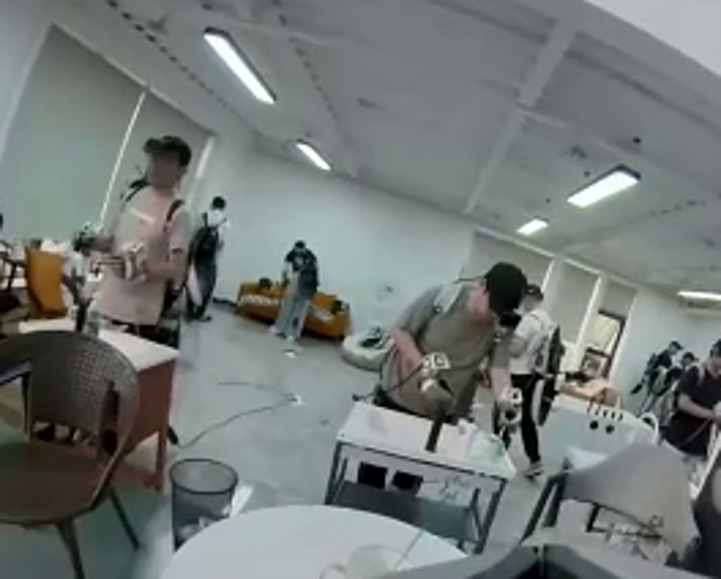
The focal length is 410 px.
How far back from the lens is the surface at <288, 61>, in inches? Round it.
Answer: 150 inches
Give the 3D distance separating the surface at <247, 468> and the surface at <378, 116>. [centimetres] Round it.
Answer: 352 centimetres
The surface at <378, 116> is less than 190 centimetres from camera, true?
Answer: no
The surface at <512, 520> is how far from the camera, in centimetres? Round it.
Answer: 242 centimetres
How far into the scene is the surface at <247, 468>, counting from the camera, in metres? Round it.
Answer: 2.66 metres
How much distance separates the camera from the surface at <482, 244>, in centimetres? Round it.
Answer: 489 centimetres
